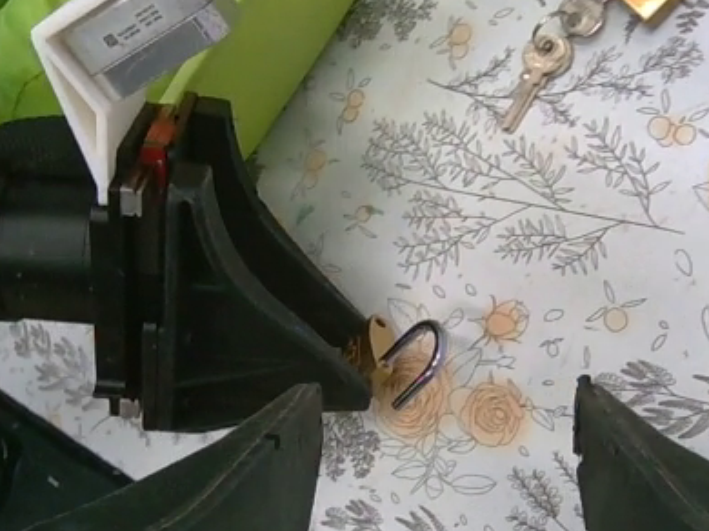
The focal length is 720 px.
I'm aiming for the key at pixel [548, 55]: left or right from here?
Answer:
Right.
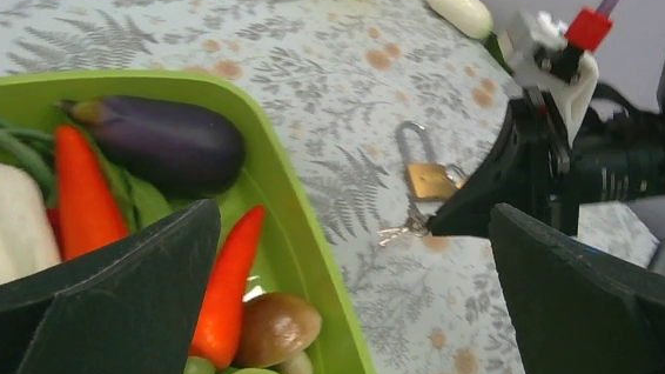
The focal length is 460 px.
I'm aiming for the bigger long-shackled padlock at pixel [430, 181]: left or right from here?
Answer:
Right.
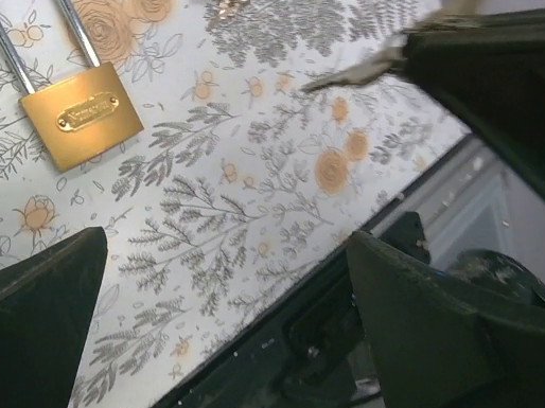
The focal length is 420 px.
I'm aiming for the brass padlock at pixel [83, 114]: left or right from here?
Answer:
Left.
